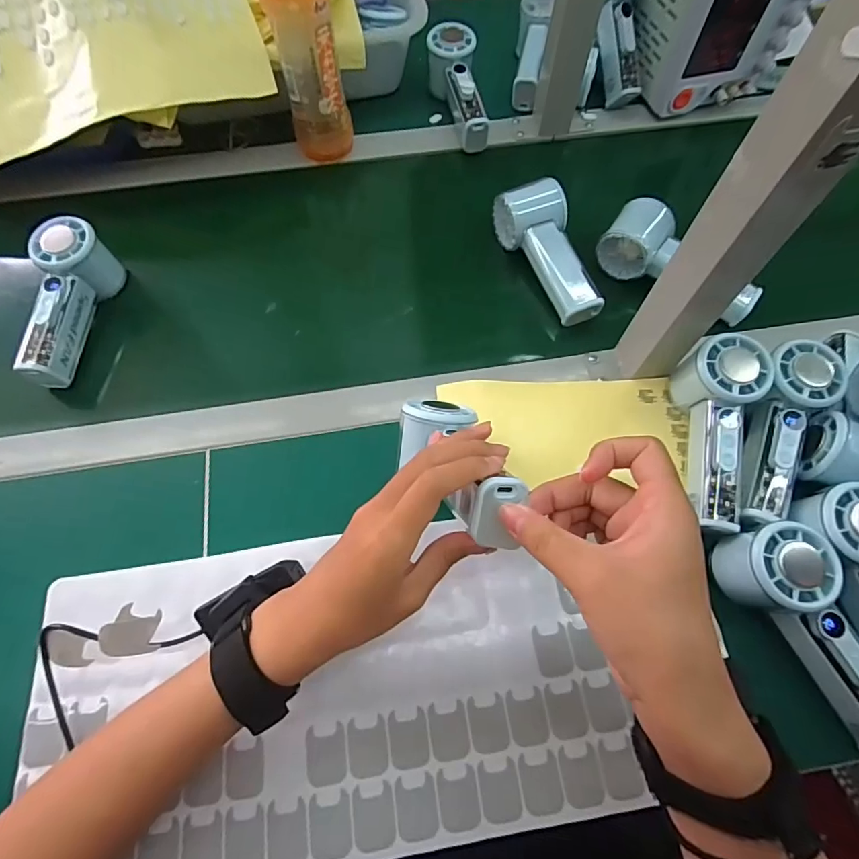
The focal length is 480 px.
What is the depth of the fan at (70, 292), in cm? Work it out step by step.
Edges: (93, 227), (14, 372)
Real size ≈ 15.2 cm
Size in the image = √((93 − 14)² + (372 − 227)²) = 165 px
Depth = focal length × real size / size in the image = 480 × 15.2 / 165 = 44.2 cm
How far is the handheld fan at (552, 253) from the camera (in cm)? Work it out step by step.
Edges: (520, 186), (571, 326)
Real size ≈ 14.6 cm
Size in the image = √((571 − 520)² + (326 − 186)²) = 149 px
Depth = focal length × real size / size in the image = 480 × 14.6 / 149 = 47.0 cm
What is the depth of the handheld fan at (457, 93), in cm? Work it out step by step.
Edges: (446, 21), (466, 153)
Real size ≈ 15.9 cm
Size in the image = √((466 − 446)² + (153 − 21)²) = 134 px
Depth = focal length × real size / size in the image = 480 × 15.9 / 134 = 57.0 cm
